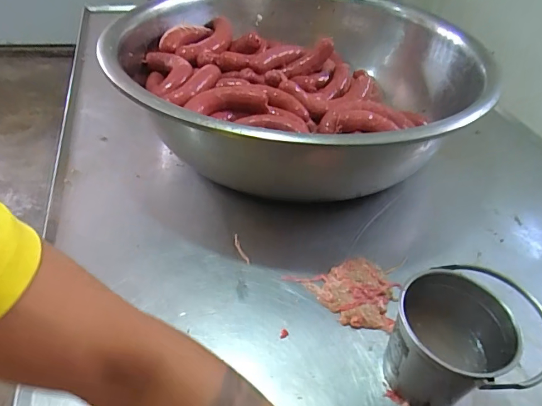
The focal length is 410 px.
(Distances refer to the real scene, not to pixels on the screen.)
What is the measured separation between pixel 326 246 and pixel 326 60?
19.09 inches

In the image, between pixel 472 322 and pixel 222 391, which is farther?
pixel 472 322

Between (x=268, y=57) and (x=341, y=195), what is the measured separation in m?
0.37

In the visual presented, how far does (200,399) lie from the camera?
0.26 metres

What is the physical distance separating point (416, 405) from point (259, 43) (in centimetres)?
80.1

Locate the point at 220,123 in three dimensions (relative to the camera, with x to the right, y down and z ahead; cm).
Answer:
(-6.9, -11.0, 56.7)

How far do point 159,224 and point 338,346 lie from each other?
0.38 m

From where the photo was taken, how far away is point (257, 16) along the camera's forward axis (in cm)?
107.0

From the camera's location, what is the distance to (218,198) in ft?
2.50

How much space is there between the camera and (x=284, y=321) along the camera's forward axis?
59.3cm

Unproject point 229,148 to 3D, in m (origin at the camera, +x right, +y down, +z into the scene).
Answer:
(-0.071, -0.094, 0.706)

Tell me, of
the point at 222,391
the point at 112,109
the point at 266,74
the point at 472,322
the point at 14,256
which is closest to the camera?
the point at 14,256

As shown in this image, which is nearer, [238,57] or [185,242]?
[185,242]

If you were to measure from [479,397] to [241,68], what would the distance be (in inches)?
28.96

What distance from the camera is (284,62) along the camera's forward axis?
0.93m

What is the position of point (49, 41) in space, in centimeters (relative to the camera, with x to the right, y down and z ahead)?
(-122.4, -89.1, 233.6)

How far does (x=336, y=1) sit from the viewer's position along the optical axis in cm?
108.6

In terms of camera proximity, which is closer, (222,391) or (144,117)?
(222,391)

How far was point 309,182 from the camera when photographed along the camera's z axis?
73.0 centimetres

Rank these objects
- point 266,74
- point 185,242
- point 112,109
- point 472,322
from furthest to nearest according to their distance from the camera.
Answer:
point 112,109, point 266,74, point 185,242, point 472,322

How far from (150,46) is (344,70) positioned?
456 millimetres

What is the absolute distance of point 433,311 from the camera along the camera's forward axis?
52.4 cm

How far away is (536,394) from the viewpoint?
1.716ft
